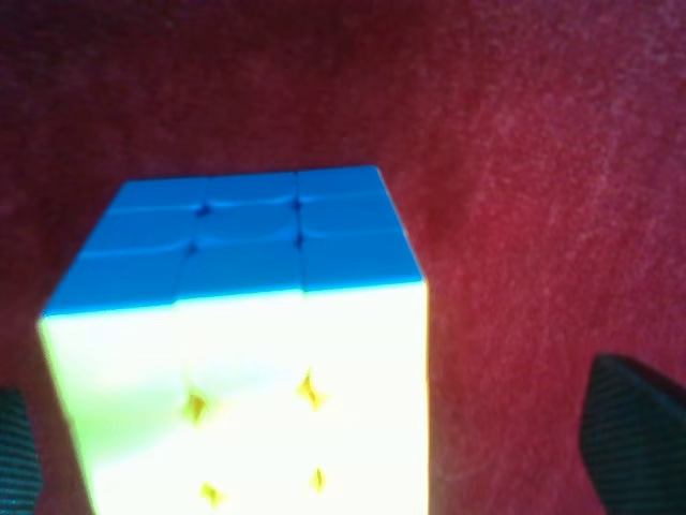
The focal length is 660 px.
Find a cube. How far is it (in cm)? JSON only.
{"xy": [247, 354], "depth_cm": 10.0}
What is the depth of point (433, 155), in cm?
15.0
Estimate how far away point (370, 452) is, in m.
0.112
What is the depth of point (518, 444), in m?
0.189
